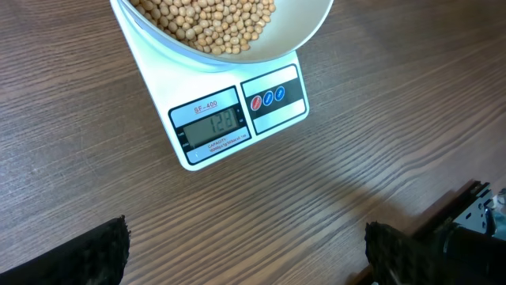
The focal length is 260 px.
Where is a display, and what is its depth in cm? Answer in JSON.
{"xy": [206, 130], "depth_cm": 24.0}
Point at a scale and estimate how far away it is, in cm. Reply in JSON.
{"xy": [227, 104], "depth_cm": 24.4}
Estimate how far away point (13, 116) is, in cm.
19.6
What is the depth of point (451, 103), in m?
0.422
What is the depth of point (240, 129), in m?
0.256
